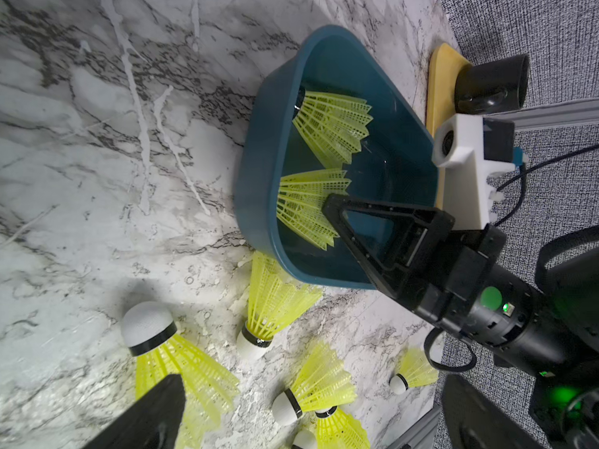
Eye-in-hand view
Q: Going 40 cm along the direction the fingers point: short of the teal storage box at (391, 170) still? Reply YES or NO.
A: NO
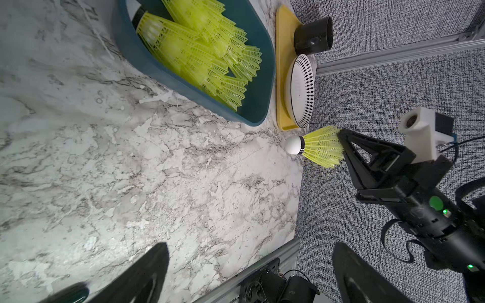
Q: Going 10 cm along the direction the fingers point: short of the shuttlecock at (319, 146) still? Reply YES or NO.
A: YES
